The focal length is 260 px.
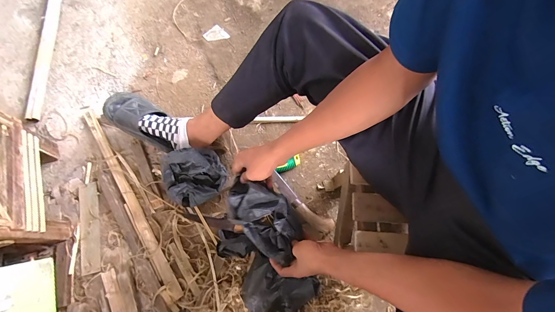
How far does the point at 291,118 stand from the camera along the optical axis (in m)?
0.855

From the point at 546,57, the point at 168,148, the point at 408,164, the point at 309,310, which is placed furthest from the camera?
the point at 168,148

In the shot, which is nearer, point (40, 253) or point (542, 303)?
point (542, 303)

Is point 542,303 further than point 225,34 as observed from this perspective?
No

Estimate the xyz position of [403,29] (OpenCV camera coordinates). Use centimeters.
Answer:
(17.4, -17.4, 36.0)

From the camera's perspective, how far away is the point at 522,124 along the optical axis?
23.3cm

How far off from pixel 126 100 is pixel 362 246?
73.0cm

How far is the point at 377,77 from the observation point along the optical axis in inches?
15.37

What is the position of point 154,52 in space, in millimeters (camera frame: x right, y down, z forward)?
(-450, -378, 953)

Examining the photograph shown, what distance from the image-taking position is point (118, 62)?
939 millimetres

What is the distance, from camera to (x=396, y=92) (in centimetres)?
39.1

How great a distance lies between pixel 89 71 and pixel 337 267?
1.024 metres

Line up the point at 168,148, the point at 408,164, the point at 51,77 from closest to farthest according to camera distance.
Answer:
the point at 408,164 < the point at 168,148 < the point at 51,77

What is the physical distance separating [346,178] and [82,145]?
2.705 feet

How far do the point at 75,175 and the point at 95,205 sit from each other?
12.7 centimetres

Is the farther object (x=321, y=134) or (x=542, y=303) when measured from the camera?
(x=321, y=134)

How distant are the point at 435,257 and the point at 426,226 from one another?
46 millimetres

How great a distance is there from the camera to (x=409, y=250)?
40.6 centimetres

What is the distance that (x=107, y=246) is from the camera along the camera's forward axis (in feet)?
2.460

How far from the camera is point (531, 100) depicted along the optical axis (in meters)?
0.229

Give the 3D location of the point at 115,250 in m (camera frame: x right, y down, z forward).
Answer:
(-0.460, 0.270, 0.742)

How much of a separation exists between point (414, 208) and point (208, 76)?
77.7cm

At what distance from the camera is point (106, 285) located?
2.332ft
